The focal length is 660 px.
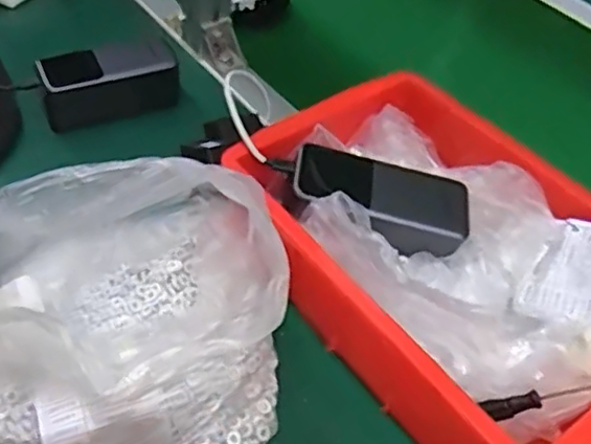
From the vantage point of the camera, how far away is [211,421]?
0.419 m

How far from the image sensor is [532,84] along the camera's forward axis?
93.9 cm

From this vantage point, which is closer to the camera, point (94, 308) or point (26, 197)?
point (26, 197)

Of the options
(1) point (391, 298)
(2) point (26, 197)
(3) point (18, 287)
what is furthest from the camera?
(1) point (391, 298)

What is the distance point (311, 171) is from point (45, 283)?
204 millimetres

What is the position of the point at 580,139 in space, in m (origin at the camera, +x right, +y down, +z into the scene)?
(0.377, -0.111, 0.954)

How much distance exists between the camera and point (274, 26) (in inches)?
29.83

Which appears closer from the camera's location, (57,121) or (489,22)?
(57,121)

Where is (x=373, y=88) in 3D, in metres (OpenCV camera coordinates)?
(0.063, -0.110, 0.560)

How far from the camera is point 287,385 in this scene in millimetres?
461

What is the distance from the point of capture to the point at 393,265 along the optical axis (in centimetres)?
39.5

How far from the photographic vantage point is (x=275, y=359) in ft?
1.527

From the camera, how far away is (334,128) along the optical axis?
21.73 inches

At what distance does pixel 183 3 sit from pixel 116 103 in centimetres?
15.1

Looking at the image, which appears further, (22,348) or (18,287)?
(18,287)

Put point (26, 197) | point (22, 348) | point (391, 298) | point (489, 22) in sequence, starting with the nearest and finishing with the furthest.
point (26, 197) < point (22, 348) < point (391, 298) < point (489, 22)

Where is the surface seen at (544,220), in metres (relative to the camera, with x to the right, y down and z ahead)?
(0.173, -0.001, 0.496)

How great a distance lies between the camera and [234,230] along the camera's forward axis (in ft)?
1.463

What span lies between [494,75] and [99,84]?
0.577m

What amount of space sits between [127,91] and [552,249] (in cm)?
38.1

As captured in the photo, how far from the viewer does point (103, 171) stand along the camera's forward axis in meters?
0.325

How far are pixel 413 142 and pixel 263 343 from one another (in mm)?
216

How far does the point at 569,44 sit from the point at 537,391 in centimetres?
60.9
